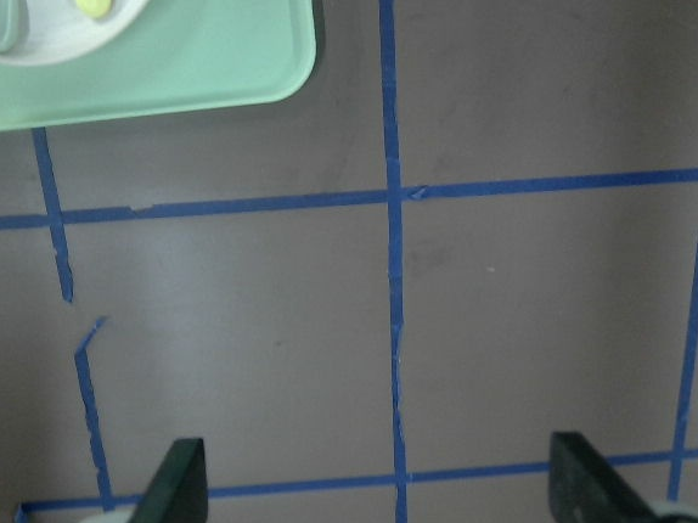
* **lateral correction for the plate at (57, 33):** Left.
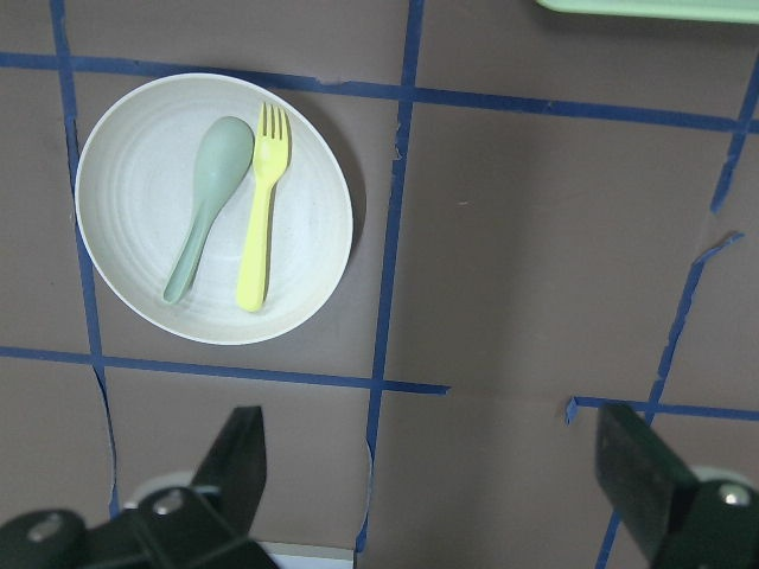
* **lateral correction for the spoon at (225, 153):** Left.
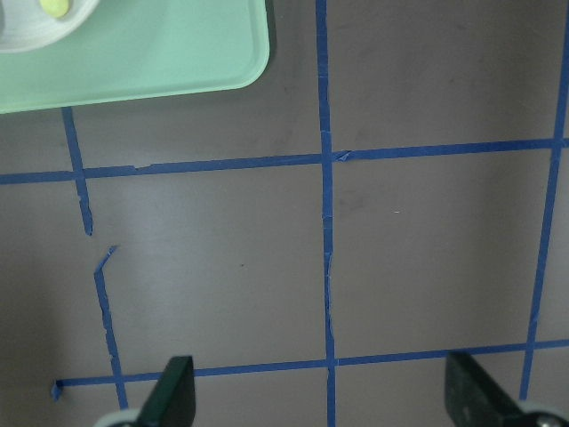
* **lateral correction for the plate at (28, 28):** Left.
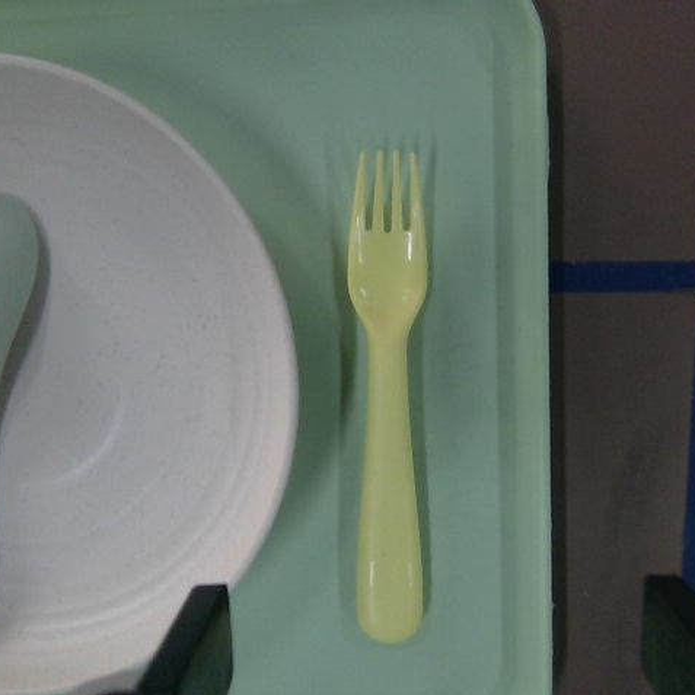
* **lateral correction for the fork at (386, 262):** Left.
